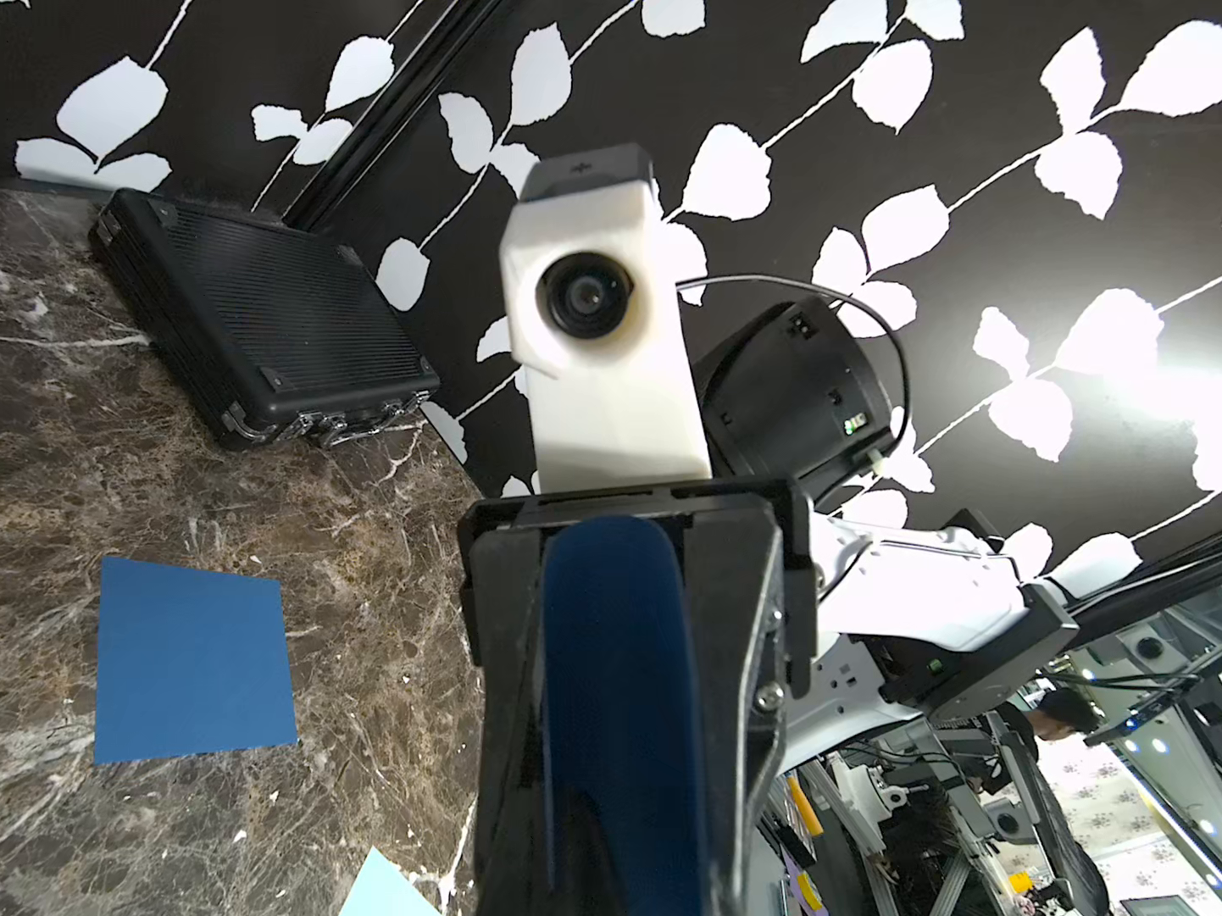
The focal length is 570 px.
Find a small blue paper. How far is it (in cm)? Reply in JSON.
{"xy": [193, 690], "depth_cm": 35.8}
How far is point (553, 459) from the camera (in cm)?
15.0
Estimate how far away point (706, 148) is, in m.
0.679
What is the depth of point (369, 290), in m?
0.694
